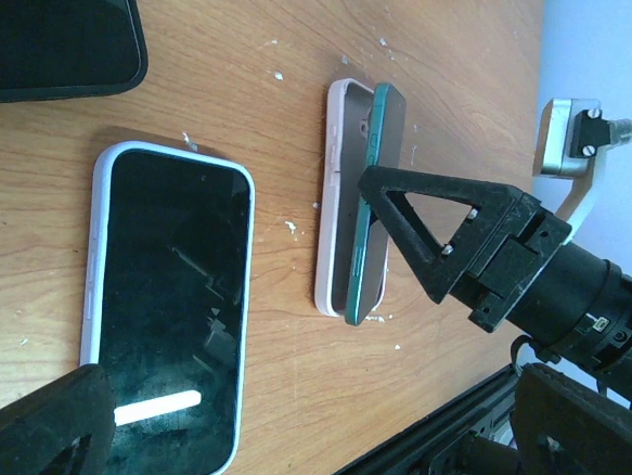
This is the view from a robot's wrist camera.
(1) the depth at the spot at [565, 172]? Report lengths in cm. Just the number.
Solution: 22.5
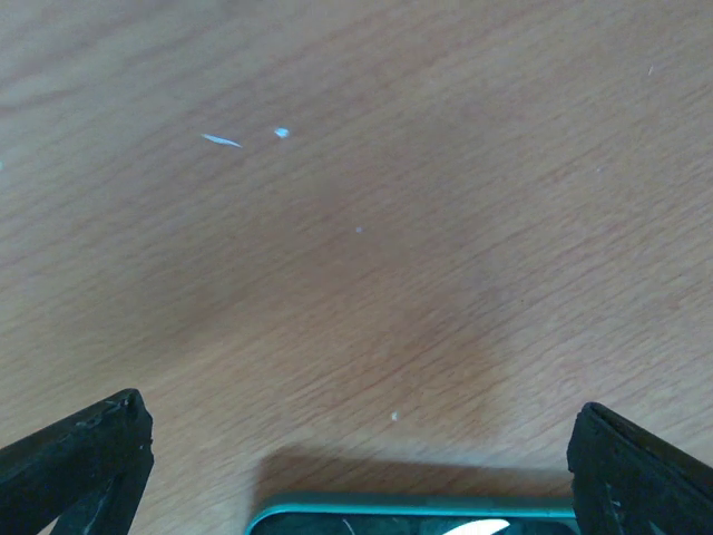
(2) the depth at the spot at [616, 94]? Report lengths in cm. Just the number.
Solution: 12.2
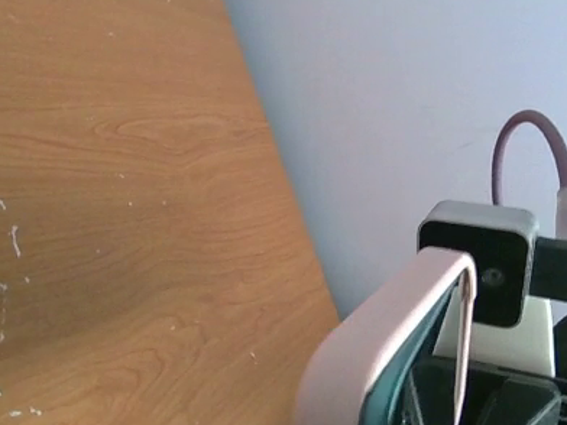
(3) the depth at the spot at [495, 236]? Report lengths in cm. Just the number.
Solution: 19.8
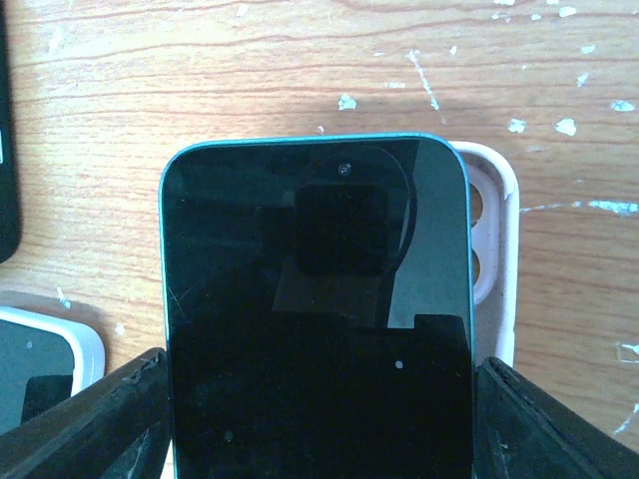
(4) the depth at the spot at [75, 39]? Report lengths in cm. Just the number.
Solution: 17.6
